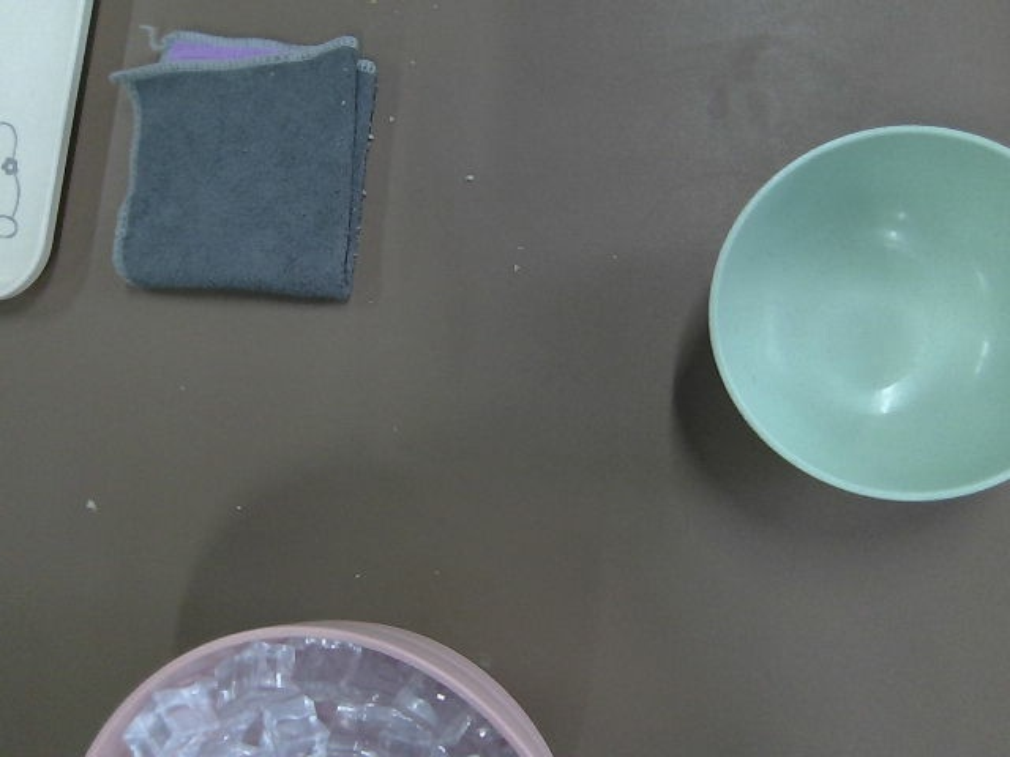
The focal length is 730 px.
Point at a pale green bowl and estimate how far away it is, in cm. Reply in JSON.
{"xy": [860, 300], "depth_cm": 31.1}
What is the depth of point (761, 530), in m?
0.319
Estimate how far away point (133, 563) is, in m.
0.374
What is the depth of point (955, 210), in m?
0.286
